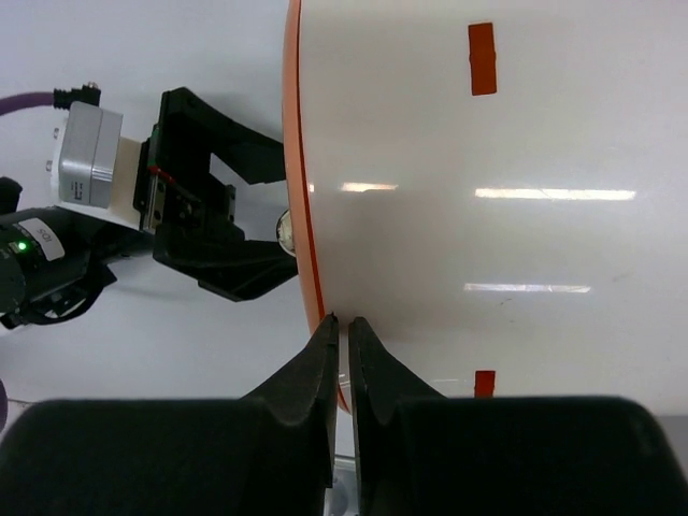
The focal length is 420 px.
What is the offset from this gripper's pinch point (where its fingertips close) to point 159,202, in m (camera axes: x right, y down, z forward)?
(-0.117, -0.059, 0.113)

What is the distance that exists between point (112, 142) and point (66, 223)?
9.9cm

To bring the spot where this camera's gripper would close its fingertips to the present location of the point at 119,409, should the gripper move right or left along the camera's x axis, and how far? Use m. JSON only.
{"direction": "left", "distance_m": 0.016}

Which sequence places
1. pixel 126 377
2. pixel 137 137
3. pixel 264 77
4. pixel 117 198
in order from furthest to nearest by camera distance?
pixel 126 377
pixel 137 137
pixel 264 77
pixel 117 198

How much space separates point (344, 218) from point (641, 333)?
0.106 metres

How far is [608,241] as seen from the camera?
0.131 m

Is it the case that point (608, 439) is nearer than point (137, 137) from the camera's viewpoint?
Yes

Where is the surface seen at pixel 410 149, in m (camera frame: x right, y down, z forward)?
(0.018, -0.035, 0.130)

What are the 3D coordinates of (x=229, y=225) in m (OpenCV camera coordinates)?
(-0.096, -0.030, 0.331)

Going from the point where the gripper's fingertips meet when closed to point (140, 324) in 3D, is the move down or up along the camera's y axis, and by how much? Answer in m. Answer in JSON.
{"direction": "down", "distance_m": 0.046}

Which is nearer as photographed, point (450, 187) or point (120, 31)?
point (450, 187)

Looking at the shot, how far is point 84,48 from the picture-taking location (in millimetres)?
379

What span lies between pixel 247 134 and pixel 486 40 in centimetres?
22.3

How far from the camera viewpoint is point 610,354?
0.474 ft

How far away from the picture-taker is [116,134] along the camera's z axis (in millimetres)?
223

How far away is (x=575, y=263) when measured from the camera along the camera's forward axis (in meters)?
0.134

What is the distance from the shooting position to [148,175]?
0.863 ft

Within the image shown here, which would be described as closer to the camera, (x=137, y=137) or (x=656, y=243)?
(x=656, y=243)

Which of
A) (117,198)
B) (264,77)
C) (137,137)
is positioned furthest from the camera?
(137,137)

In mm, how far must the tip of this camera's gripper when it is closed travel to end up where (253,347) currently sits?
332

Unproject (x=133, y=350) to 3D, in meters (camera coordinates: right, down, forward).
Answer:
(-0.251, 0.101, 0.484)

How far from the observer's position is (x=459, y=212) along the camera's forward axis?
0.436 ft

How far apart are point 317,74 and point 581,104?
0.078m

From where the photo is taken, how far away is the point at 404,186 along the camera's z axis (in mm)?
132

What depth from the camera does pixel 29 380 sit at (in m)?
0.526

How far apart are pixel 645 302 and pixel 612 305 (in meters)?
0.010

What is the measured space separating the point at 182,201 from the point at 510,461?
288mm
